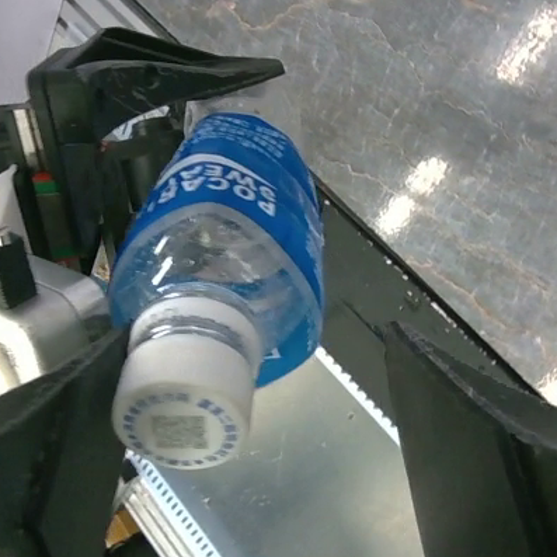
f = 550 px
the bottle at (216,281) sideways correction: left by 1 cm
